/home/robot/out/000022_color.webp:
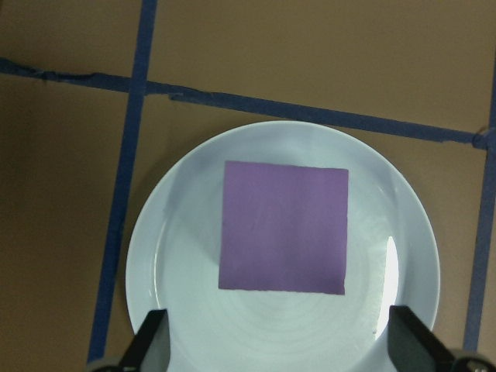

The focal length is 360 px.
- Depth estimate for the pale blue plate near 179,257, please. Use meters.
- roughly 0.225 m
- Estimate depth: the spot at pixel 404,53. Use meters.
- roughly 0.244 m
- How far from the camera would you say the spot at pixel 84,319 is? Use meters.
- roughly 0.225 m
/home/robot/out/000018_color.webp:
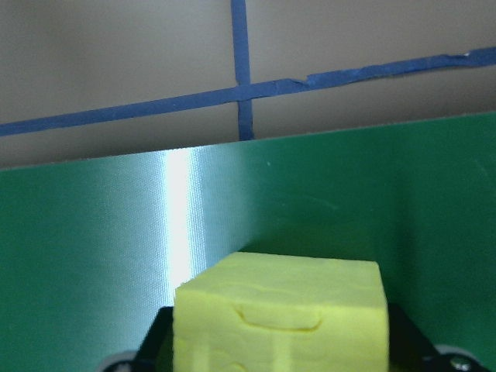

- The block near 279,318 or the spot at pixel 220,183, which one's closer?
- the block near 279,318
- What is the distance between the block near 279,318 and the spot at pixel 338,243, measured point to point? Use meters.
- roughly 0.055 m
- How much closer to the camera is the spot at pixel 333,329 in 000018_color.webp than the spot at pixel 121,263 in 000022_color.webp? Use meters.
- 0.121 m
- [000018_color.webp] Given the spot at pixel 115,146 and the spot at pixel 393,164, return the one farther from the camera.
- the spot at pixel 115,146
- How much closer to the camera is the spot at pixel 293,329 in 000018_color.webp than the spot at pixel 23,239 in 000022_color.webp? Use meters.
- 0.117 m
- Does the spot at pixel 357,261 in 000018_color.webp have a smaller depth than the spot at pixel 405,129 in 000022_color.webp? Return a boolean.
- true
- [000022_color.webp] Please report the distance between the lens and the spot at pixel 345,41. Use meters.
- roughly 0.241 m
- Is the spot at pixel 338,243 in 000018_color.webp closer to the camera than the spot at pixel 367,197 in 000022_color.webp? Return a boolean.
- true
